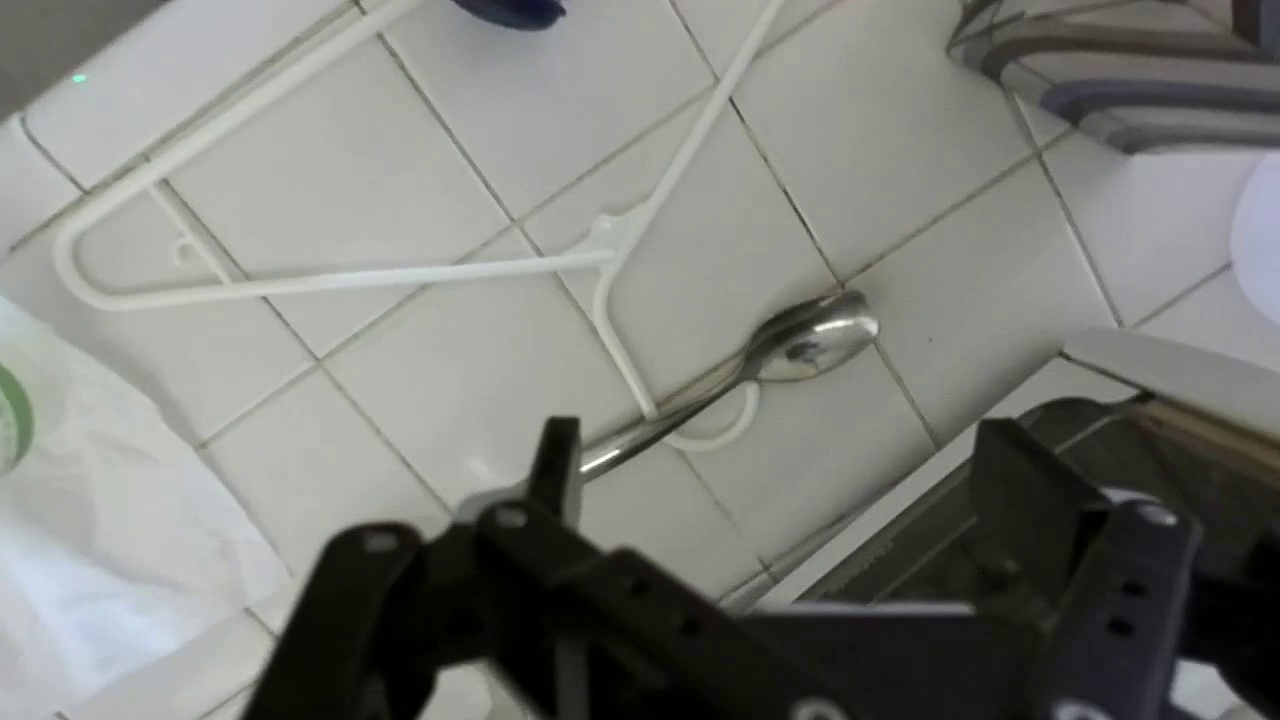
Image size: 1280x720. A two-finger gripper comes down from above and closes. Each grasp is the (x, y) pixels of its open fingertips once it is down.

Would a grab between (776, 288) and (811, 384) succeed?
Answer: Yes

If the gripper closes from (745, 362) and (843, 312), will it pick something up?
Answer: No

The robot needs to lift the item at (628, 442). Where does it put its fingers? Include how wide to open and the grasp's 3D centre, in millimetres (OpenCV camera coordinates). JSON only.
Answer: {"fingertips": [[737, 279], [823, 408]], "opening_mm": 80, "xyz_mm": [68, -7, 356]}

